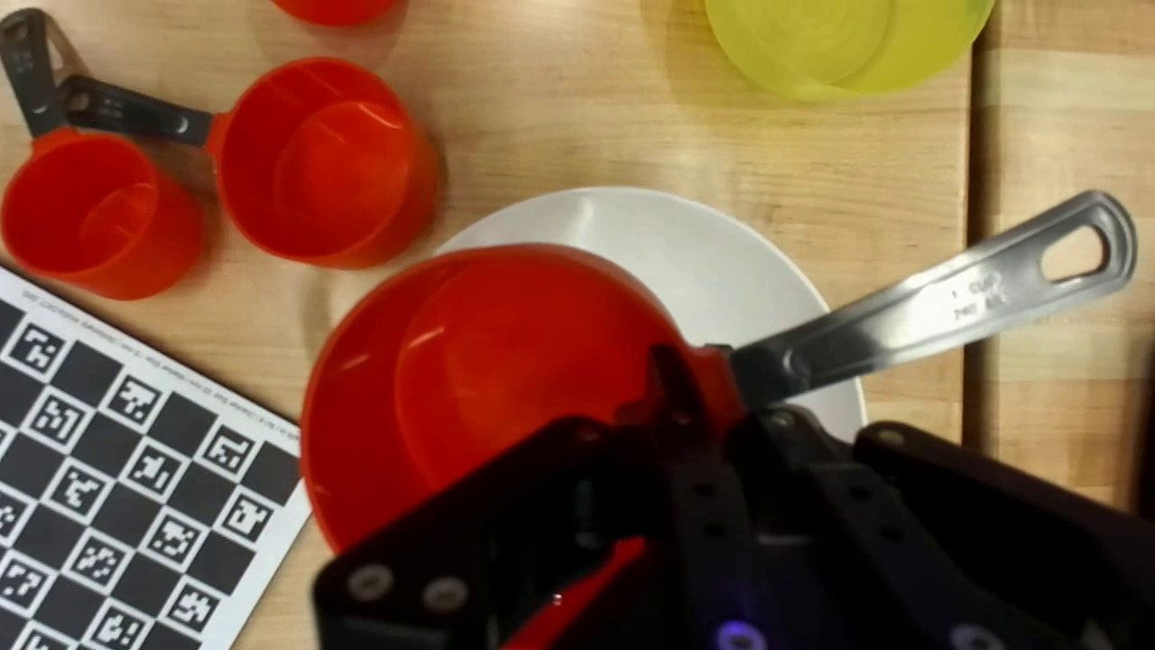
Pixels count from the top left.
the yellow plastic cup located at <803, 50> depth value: 11.8 inches
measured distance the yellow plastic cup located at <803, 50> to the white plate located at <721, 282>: 5.3 inches
